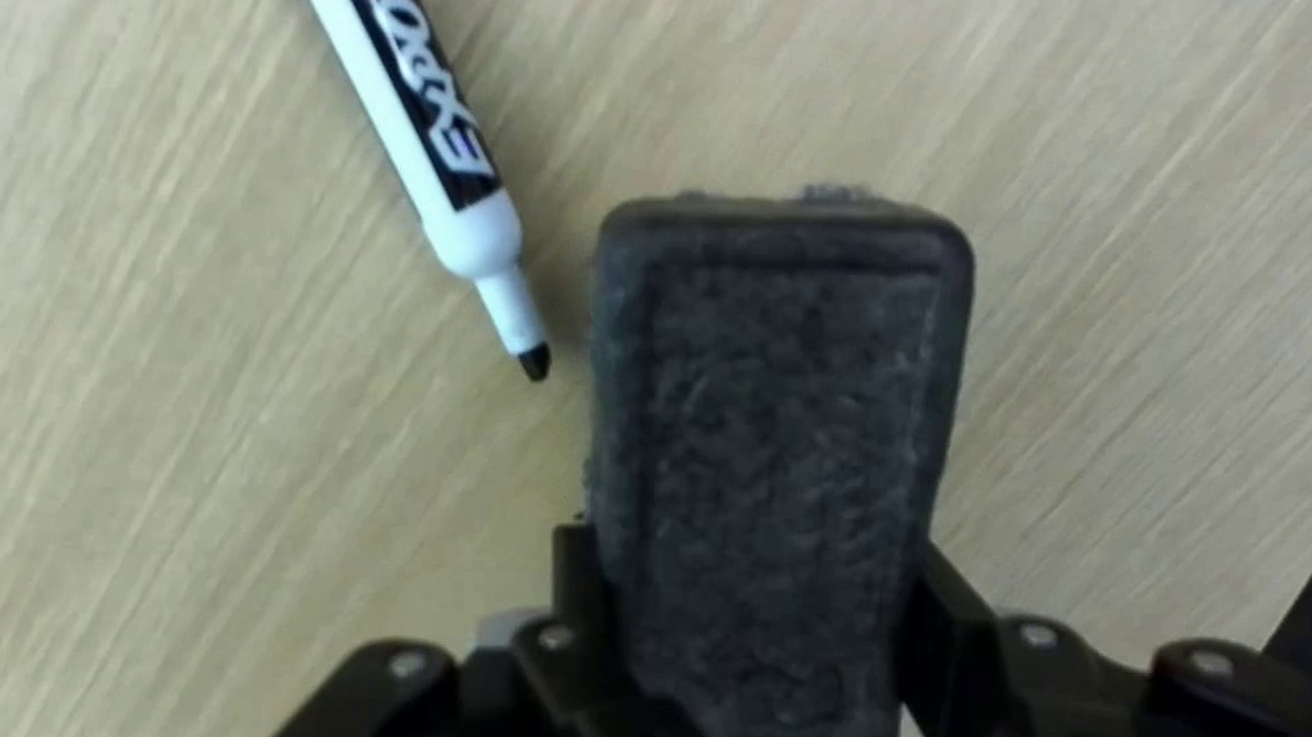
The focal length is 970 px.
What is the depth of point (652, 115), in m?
0.18
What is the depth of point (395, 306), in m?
0.19
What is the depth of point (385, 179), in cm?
18.4
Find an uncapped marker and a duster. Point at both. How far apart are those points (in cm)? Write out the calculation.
Uncapped marker: at (429, 134), depth ≈ 16.5 cm
Duster: at (779, 465), depth ≈ 13.8 cm
Gap across the image ≈ 7.8 cm
Depth gap = 16.5 − 13.8 = 2.7 cm
Straight-line distance = √(gap across the image² + depth gap²) = √(7.8² + 2.7²) = 8.3 cm
